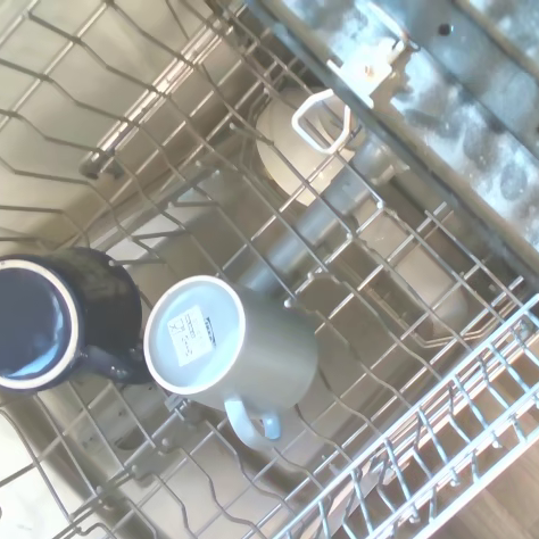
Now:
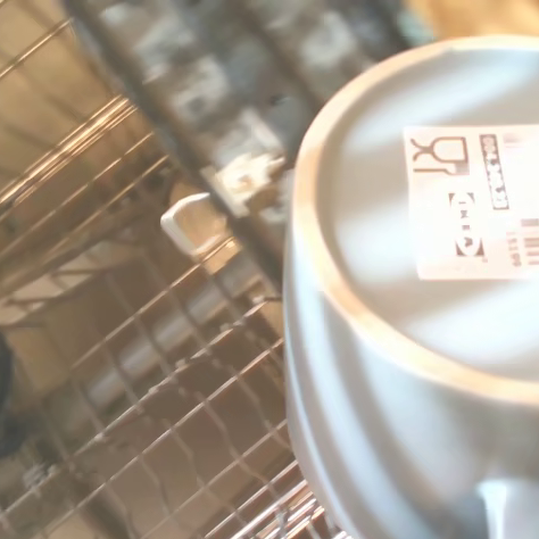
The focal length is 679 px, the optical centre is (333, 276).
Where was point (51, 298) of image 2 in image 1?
[170, 233]
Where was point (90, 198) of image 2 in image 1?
[190, 133]
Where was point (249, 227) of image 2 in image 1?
[378, 117]
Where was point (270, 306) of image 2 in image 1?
[379, 219]
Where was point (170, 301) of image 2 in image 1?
[282, 224]
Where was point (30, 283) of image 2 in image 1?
[147, 222]
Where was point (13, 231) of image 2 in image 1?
[119, 176]
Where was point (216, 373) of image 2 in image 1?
[337, 288]
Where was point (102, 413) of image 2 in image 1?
hidden
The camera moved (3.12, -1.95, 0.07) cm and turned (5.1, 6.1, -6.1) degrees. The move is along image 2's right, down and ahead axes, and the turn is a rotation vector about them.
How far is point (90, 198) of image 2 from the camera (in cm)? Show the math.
Same point in image 1: (190, 133)
Lens distortion: small
Without the rotation = (190, 133) rotated by (-5.1, -6.1, 6.1) degrees = (129, 174)
Disparity in x = 129 − 90 = 39 px
Pixels from centre = 129 − 333 = -204 px
Depth = (focal length × move right − pixels from centre × move ahead) / disparity = (679 × 3.12 − (-204) × 0.07) / 39 = (2118.48 − (-14.28)) / 39 = 2132.76 / 39 = 54.7 cm
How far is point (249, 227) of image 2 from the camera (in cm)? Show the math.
Same point in image 1: (378, 117)
Lens distortion: small
Without the rotation = (378, 117) rotated by (-5.1, -6.1, 6.1) degrees = (319, 182)
Disparity in x = 319 − 249 = 70 px
Pixels from centre = 319 − 333 = -14 px
Depth = (focal length × move right − pixels from centre × move ahead) / disparity = (679 × 3.12 − (-14) × 0.07) / 70 = (2118.48 − (-0.98)) / 70 = 2119.46 / 70 = 30.3 cm
